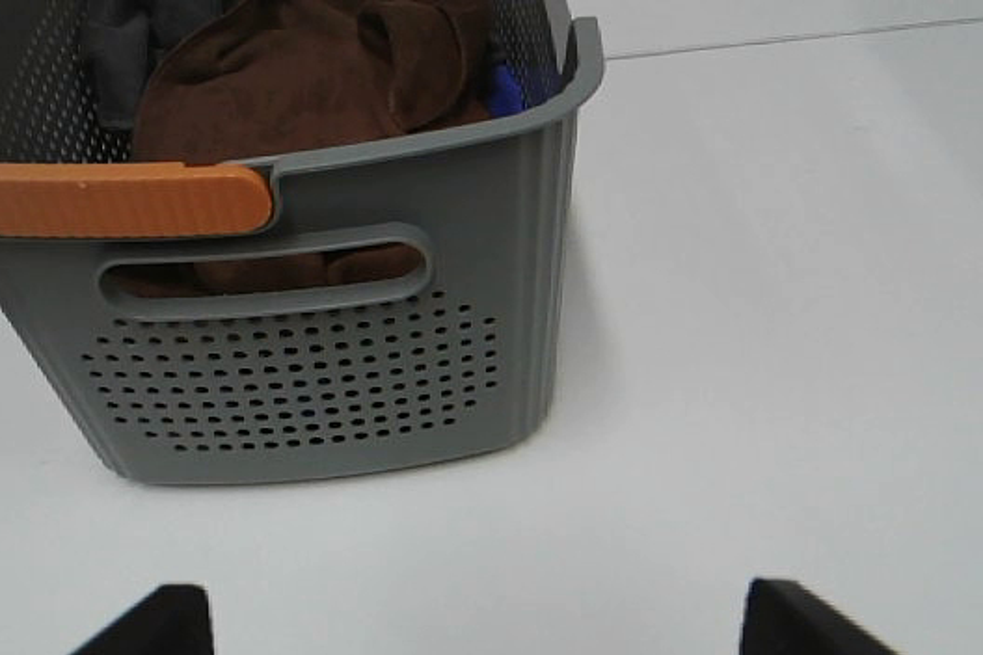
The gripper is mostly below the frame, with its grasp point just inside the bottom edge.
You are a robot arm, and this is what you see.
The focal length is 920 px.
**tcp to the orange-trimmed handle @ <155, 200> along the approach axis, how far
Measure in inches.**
Around 8.0 in to go.

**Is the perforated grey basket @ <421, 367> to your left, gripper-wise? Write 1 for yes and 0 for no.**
1

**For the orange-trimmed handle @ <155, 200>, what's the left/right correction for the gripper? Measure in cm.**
10.0 cm to the left, approximately.

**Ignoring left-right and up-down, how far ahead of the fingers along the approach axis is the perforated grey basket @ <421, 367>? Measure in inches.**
Around 10.6 in forward.

